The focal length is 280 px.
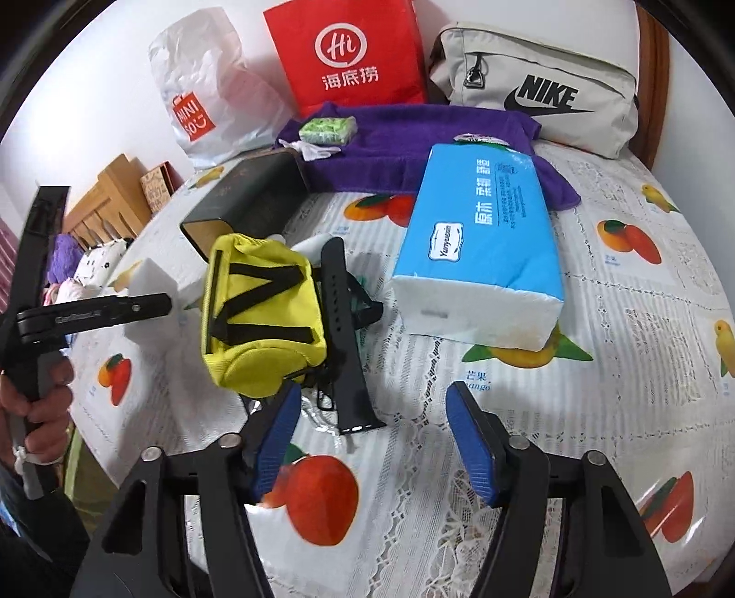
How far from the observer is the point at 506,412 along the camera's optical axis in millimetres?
137

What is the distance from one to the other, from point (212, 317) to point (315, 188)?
208 millimetres

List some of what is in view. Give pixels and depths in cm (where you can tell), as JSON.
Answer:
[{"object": "red paper bag", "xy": [349, 55]}, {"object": "table cloth", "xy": [620, 322]}, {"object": "white shop bag", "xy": [202, 101], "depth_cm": 30.8}, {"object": "black watch strap", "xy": [345, 341], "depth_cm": 16.2}, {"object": "grey Nike bag", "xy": [542, 88]}]

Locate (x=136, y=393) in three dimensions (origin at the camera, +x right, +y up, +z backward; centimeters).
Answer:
(-22.1, -7.6, -18.6)

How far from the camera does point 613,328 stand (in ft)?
0.481

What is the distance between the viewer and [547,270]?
11.9cm

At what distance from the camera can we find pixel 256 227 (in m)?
0.225

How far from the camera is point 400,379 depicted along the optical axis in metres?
0.160

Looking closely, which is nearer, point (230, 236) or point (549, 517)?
point (549, 517)

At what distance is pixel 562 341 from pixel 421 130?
13.74 inches

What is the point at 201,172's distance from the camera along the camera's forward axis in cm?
45.8

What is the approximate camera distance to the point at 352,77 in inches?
13.51

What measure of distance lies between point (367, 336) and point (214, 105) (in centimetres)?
46.6

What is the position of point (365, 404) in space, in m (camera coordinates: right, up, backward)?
(-0.005, -0.050, -0.147)

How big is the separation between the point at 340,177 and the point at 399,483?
27.5cm

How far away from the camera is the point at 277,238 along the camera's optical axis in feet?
0.774

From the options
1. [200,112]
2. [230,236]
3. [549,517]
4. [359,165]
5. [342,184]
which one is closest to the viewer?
[549,517]

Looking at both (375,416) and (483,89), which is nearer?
(375,416)
